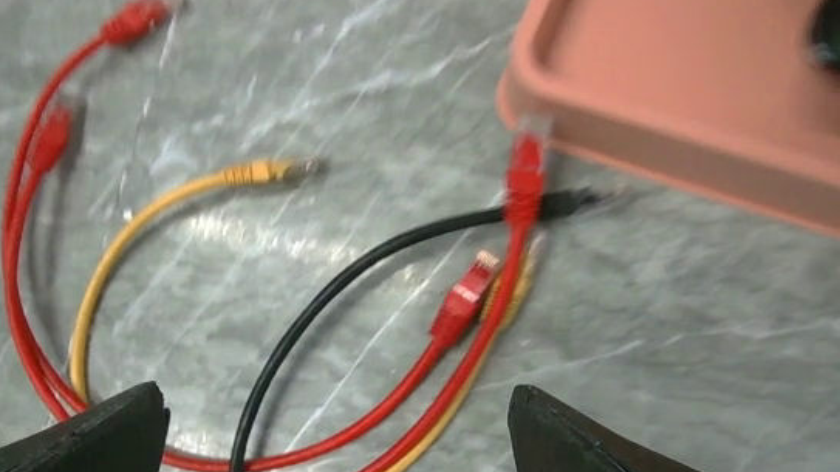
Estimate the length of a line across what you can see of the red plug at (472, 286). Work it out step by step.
True size: about 4.2 cm
Edge pixels: (438, 344), (492, 255)
Size in pixels = sqrt((492 - 438)^2 + (344 - 255)^2) = 104 px
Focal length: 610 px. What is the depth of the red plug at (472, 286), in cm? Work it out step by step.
Depth = focal length * true size / size in pixels = 610 * 4.2 / 104 = 24.6 cm
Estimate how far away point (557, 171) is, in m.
0.257
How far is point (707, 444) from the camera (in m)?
0.236
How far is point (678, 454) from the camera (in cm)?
23.9
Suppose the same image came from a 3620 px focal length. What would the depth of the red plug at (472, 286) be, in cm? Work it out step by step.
Depth = focal length * true size / size in pixels = 3620 * 4.2 / 104 = 146.2 cm
